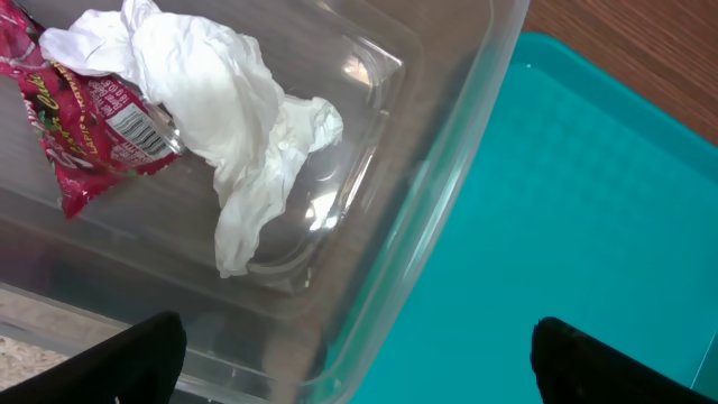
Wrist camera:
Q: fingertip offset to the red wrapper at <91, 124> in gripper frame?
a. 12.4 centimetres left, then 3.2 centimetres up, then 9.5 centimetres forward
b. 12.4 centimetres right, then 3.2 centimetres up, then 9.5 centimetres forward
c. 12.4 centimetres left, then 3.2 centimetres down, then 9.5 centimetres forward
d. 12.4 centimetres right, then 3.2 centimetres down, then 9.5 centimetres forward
a
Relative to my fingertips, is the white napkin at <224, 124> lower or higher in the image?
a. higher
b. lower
a
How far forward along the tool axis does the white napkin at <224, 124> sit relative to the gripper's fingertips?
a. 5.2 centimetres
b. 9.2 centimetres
b
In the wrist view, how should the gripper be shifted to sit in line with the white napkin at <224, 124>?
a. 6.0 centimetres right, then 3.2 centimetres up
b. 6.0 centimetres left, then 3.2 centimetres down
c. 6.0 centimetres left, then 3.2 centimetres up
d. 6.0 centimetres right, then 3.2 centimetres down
c
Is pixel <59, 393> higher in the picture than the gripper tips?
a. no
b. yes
a
